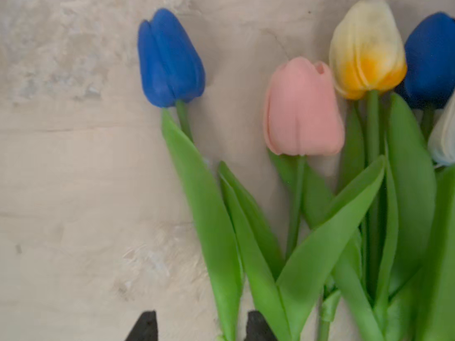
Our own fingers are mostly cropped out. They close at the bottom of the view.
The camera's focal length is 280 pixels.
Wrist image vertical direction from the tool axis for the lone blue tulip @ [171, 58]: up
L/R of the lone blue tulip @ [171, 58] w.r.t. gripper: left
